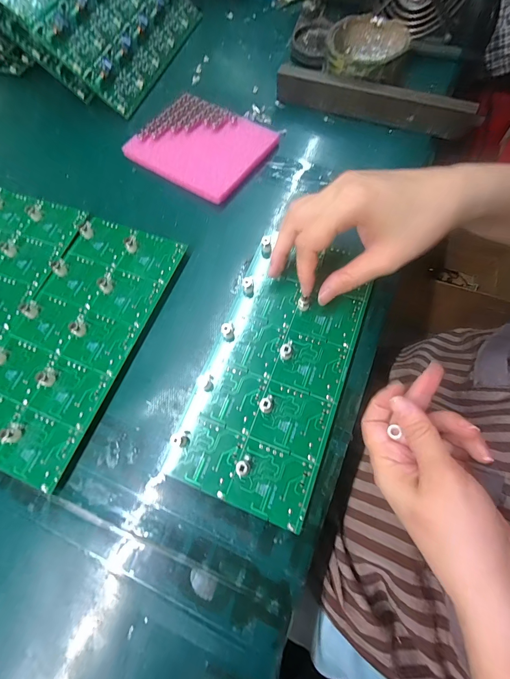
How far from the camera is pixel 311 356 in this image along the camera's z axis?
0.24 m

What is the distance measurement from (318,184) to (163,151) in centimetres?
17.1

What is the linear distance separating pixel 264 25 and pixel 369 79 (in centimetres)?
21.1

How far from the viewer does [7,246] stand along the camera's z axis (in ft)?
0.94

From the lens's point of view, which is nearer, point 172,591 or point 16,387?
point 172,591

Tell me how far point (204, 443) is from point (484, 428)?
23.4cm

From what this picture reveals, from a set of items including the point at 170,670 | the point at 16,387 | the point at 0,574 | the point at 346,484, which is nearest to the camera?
the point at 170,670

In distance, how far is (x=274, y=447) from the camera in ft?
0.71

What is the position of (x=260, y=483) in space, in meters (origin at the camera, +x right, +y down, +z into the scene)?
(0.004, 0.100, 0.208)

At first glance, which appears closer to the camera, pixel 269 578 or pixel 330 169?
pixel 269 578

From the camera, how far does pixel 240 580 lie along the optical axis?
0.19 metres

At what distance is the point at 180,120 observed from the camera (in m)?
0.34

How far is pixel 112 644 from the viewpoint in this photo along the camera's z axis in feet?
0.61

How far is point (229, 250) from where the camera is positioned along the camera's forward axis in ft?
0.96

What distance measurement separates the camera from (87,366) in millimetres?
245

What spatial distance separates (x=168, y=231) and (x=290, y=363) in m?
0.18

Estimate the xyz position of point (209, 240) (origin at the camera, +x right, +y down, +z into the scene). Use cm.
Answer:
(-4.5, -9.9, 29.9)

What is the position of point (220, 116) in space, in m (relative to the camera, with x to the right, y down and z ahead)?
(-0.039, -0.252, 0.337)

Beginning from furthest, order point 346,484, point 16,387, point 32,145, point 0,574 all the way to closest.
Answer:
point 32,145, point 346,484, point 16,387, point 0,574

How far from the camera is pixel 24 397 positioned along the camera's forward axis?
23.7 cm

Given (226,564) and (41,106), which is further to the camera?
(41,106)

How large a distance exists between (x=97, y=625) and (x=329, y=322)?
0.860 ft

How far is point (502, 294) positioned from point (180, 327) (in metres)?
0.83
